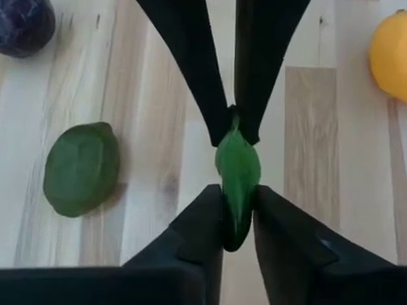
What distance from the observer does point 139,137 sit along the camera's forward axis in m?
0.288

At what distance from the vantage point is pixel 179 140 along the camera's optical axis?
286 millimetres

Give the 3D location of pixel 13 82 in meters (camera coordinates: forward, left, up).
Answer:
(0.305, 0.178, 0.066)

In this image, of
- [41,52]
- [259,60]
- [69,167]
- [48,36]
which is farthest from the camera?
[41,52]

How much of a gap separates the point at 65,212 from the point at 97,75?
130 mm

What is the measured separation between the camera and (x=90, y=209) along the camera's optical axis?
0.256 m

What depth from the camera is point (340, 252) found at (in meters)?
0.063

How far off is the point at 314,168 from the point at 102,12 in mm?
249

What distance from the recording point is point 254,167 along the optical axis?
103mm

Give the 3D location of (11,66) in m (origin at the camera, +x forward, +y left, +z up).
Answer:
(0.308, 0.182, 0.081)

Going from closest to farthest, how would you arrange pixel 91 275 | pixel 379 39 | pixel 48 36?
1. pixel 91 275
2. pixel 379 39
3. pixel 48 36

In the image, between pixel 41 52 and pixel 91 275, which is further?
pixel 41 52

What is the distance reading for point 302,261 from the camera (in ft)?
0.208

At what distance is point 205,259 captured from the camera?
6.2 centimetres

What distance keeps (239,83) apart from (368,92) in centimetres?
23.3

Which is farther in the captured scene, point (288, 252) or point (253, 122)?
point (253, 122)

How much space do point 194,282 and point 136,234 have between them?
9.34 inches

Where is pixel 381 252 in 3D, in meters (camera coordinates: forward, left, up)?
(0.258, -0.142, -0.080)

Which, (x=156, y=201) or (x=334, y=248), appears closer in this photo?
(x=334, y=248)

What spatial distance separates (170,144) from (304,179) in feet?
0.387

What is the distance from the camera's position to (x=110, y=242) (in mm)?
270

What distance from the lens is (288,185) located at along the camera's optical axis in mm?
273
